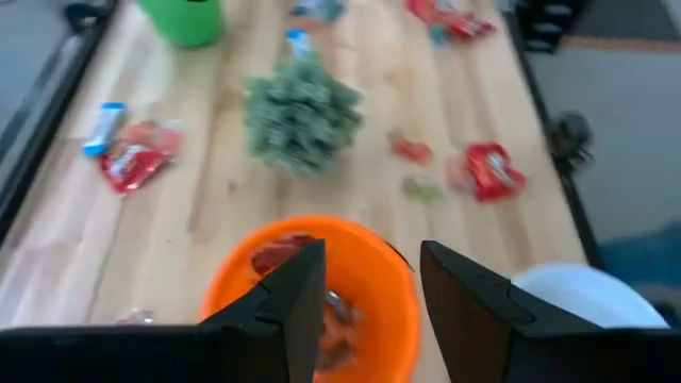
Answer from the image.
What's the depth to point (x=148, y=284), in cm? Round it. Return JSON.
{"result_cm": 40}
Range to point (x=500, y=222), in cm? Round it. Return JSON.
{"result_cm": 44}
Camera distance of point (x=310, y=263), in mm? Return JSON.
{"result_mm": 86}
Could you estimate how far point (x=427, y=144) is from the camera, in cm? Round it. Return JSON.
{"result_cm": 50}
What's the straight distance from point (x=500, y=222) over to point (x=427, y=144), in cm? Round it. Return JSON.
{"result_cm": 15}
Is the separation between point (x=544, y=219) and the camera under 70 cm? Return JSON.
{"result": true}
